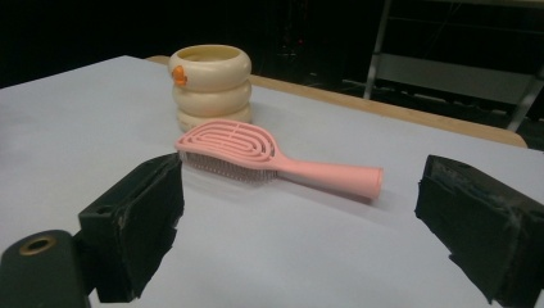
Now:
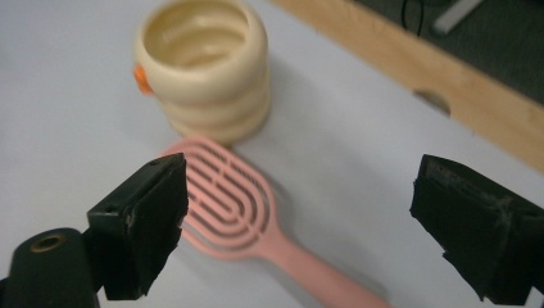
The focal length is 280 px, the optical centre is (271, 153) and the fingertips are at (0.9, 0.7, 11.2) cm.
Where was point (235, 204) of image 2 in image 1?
[249, 143]
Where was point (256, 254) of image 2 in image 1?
[271, 164]
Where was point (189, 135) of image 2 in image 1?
[202, 123]
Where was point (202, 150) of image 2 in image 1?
[216, 124]
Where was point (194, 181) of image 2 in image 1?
[215, 137]
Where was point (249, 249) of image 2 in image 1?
[264, 162]
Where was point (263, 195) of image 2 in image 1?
[268, 138]
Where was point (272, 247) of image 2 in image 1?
[281, 161]
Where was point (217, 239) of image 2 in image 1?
[242, 158]
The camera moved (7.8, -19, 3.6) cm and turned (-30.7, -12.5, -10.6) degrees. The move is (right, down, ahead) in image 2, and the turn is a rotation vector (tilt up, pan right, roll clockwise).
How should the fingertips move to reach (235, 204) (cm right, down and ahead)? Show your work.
Match in image 1: (249, 143)
Lens distortion: small
With the camera's turn undone = (249, 143) rotated by (30.7, 12.5, 10.6) degrees = (332, -26)
Parallax in y = -26 − 204 = -230 px
Pixels from centre = -26 − 153 = -179 px
Depth = (focal length × move down − pixels from centre × move ahead) / parallax = (280 × (-19) − (-179) × 3.6) / (-230) = (-5320 − (-644.4)) / (-230) = -4675.6 / (-230) = 20.3 cm
Right of the camera = (x − centre x) × depth / focal length = (235 − 271) × 20.3 / 280 = -2.6 cm
Down from the camera = (y − centre y) × depth / focal length = (204 − 153) × 20.3 / 280 = 3.7 cm
From the fingertips = (right, down, depth) − fingertips = (-2.6, 3.7, 20.3) − (0.9, 0.7, 11.2) = (-3.5, 3.0, 9.1) cm
Between the fingers? no
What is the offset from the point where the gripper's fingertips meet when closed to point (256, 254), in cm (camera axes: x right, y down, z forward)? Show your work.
Match in image 1: (271, 164)
Lens distortion: small
With the camera's turn undone = (271, 164) rotated by (30.7, 12.5, 10.6) degrees = (352, 6)
Parallax in y = 6 − 254 = -248 px
Pixels from centre = 6 − 153 = -147 px
Depth = (focal length × move down − pixels from centre × move ahead) / parallax = (280 × (-19) − (-147) × 3.6) / (-248) = (-5320 − (-529.2)) / (-248) = -4790.8 / (-248) = 19.3 cm
Right of the camera = (x − centre x) × depth / focal length = (256 − 271) × 19.3 / 280 = -1.0 cm
Down from the camera = (y − centre y) × depth / focal length = (254 − 153) × 19.3 / 280 = 7.0 cm
From the fingertips = (right, down, depth) − fingertips = (-1.0, 7.0, 19.3) − (0.9, 0.7, 11.2) = (-1.9, 6.3, 8.1) cm
Between the fingers? no
